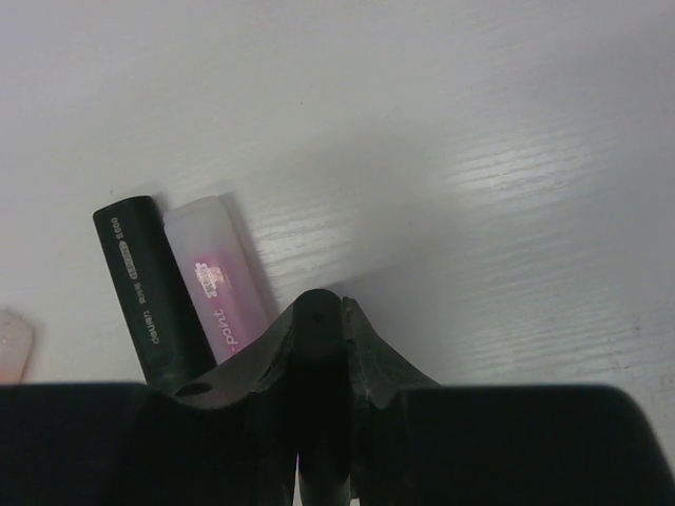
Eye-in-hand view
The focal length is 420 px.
Quick one: how much further out is pixel [600, 351] than pixel [282, 439]? Use millimeters.
Relative to pixel [282, 439], pixel [600, 351] is further back by 61 mm.
Quick one: how much further out is pixel [38, 172] than pixel [421, 378]? Use millimeters.
Relative to pixel [421, 378], pixel [38, 172] is further back by 86 mm.
Quick one: how much further out is pixel [201, 124] than pixel [605, 43]? Use millimeters.
Relative to pixel [605, 43], pixel [201, 124] is further back by 24 mm.
Please report the distance between the lens and pixel [572, 229]. Use millimeters.
The photo places pixel [572, 229] at a depth of 137 mm.
Pixel [282, 439] and pixel [421, 378]: distance? Use millimeters.
A straight line from pixel [282, 439] to pixel [421, 378] would be 29 mm long.
